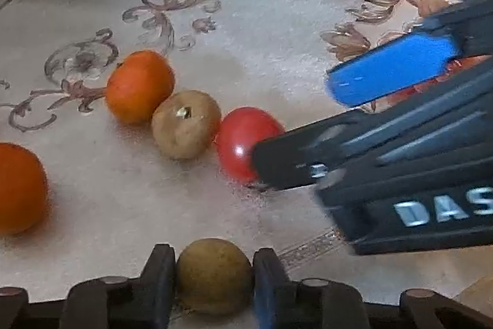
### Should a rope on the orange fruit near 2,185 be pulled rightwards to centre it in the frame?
yes

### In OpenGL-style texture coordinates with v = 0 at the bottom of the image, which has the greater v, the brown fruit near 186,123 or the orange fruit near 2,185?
the brown fruit

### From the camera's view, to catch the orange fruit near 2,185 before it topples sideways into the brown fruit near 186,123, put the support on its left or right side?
right

